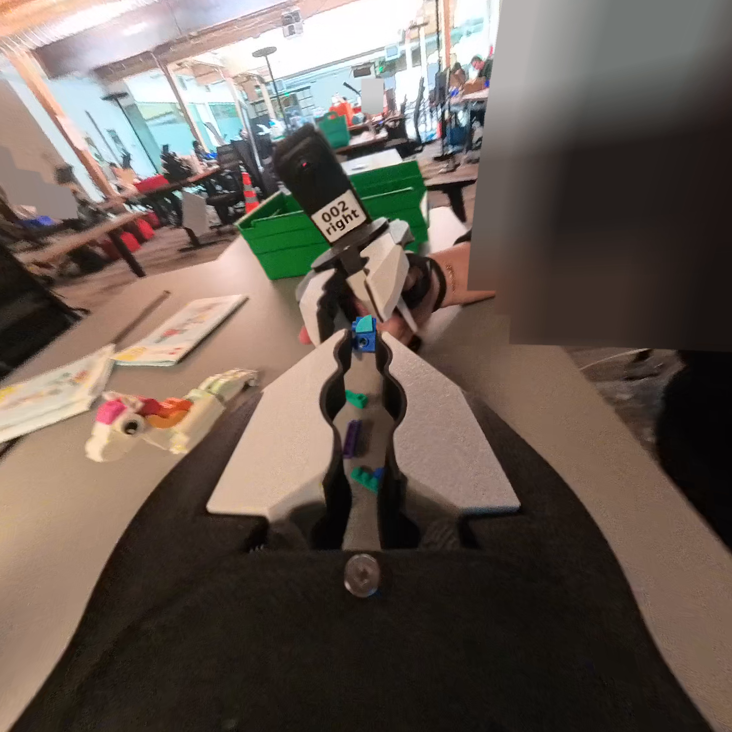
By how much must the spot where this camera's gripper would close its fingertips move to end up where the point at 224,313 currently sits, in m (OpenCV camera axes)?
(-0.217, -0.066, 0.320)

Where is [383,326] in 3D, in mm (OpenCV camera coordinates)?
(14, -31, 247)

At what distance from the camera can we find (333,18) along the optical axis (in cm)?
483.5

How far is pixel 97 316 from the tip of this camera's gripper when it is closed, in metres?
0.70

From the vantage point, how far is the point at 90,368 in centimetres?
43.5

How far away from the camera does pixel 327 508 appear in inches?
2.86

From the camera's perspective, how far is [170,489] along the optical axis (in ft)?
0.22

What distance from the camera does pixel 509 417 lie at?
0.760 feet

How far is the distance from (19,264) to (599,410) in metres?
2.48

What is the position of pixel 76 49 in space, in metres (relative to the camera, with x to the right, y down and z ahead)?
(-4.295, -4.691, 4.550)

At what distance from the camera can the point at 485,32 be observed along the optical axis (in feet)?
14.97

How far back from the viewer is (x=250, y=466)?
7.2 cm

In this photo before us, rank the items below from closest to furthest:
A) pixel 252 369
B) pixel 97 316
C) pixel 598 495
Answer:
pixel 598 495 < pixel 252 369 < pixel 97 316

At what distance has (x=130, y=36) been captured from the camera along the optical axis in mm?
4486

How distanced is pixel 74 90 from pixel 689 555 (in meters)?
8.03

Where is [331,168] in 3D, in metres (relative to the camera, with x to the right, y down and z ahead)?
(-0.027, -0.152, 0.236)

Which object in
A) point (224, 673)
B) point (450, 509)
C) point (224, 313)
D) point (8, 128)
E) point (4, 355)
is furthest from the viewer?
point (8, 128)

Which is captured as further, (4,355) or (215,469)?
(4,355)

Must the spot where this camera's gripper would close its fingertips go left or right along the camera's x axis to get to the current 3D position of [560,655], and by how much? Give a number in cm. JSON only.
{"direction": "right", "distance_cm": 2.7}

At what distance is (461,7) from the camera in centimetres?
472.1

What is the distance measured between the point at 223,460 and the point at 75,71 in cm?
785.8

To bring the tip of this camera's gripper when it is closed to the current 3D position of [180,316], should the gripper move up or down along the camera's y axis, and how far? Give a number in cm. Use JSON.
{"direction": "up", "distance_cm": 6.8}

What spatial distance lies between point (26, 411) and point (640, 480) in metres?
0.62

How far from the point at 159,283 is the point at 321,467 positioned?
2.564 feet

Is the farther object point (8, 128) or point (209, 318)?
point (8, 128)

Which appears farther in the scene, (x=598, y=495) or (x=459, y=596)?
(x=598, y=495)

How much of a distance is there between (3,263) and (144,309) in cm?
173.3
